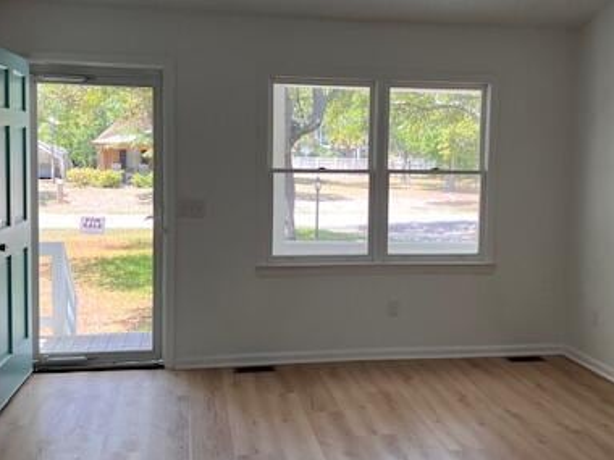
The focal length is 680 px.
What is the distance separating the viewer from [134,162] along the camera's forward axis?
4713 millimetres

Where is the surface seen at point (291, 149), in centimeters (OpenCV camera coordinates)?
(-11, -58, 481)

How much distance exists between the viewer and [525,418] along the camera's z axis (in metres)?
3.83

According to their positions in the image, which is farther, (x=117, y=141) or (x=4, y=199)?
(x=117, y=141)

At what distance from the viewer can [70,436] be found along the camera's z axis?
362 cm

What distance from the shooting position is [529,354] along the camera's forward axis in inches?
201

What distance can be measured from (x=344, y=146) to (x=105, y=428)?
2424mm

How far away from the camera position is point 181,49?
4574 mm

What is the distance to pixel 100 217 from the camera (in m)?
4.71

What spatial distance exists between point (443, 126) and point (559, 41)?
3.61 ft

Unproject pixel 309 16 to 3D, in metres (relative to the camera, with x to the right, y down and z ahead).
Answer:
(0.02, -1.49, 4.66)

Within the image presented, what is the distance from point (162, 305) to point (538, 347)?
9.26 ft

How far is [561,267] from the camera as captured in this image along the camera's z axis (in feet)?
16.8

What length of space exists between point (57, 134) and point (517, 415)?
11.3ft

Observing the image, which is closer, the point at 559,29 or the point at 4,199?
the point at 4,199

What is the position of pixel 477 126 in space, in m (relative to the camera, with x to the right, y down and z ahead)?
(1.29, -0.78, 5.01)

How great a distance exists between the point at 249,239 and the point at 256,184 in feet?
1.27

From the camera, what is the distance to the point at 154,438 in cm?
360

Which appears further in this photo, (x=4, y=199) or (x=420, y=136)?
(x=420, y=136)

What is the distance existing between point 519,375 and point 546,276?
89cm

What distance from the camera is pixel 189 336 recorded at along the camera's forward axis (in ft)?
15.6
